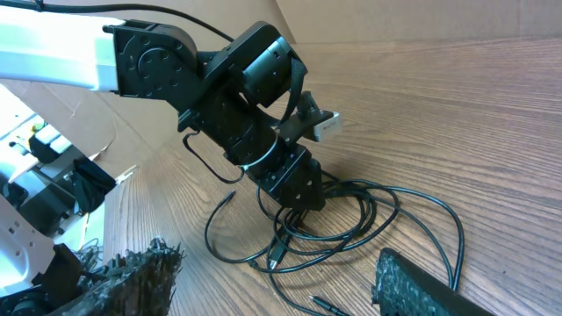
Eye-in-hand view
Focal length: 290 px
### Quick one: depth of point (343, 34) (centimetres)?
76.7 centimetres

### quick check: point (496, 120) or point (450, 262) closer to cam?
point (450, 262)

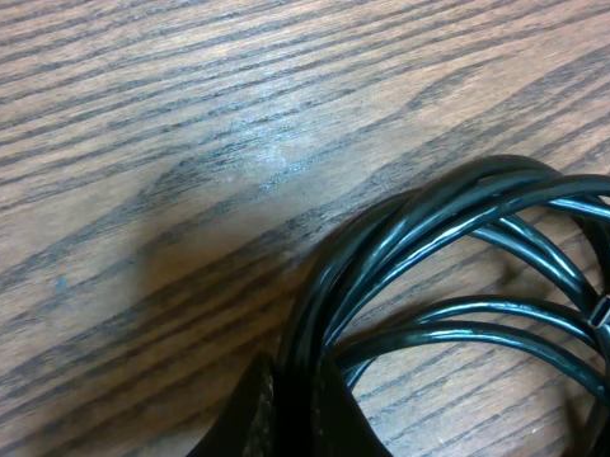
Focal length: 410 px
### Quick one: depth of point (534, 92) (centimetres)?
12.0 centimetres

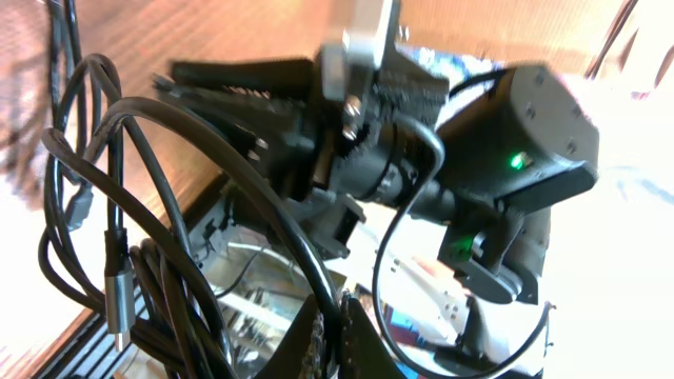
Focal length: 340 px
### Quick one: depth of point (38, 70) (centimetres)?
21.8 centimetres

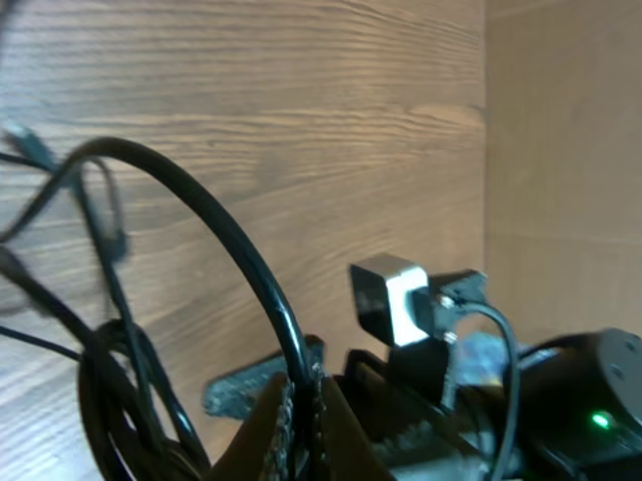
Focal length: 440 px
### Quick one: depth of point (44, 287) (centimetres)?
30.4 centimetres

